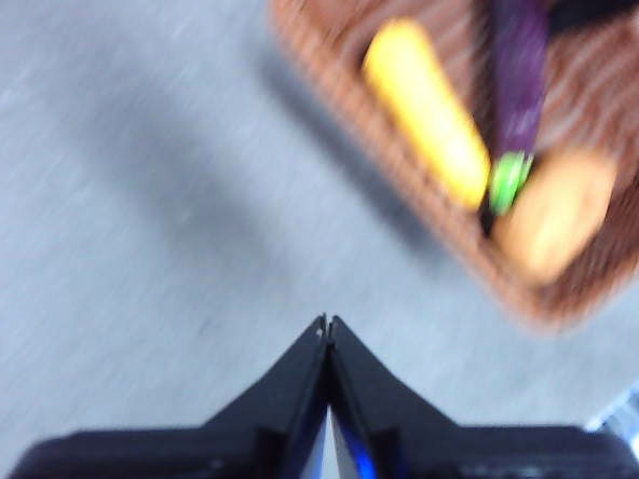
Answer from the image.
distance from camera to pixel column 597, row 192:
35.3cm
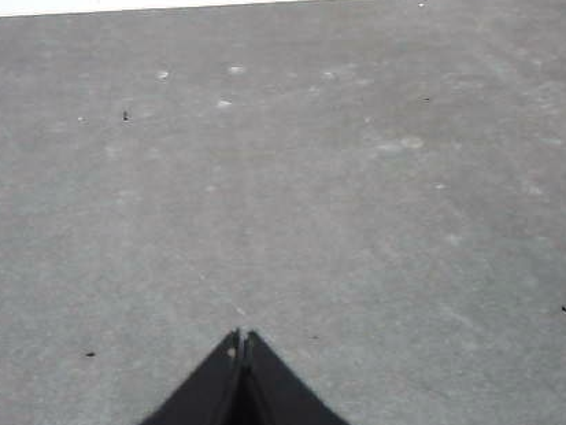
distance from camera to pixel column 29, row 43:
60.0cm
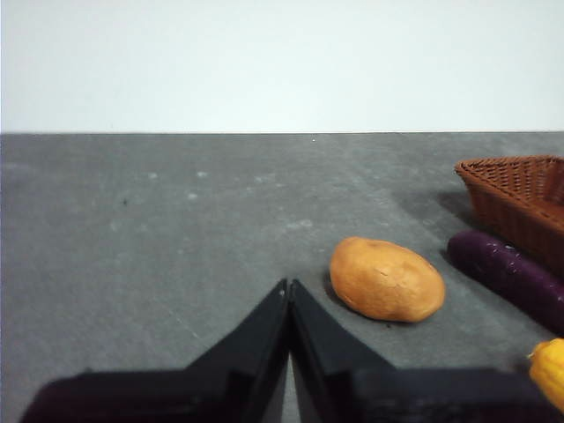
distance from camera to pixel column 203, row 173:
56.9cm
